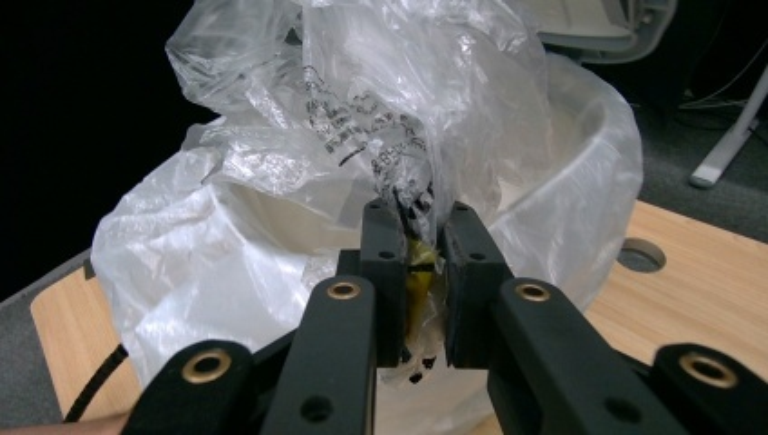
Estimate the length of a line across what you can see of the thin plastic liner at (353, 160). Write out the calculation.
Real span ≈ 25.8 cm
Opposite edges: (120, 201), (631, 112)
Apparent span = √((631 − 120)² + (201 − 112)²) = 519 px
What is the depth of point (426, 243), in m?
0.096
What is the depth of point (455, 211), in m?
0.103
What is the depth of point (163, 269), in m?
0.166
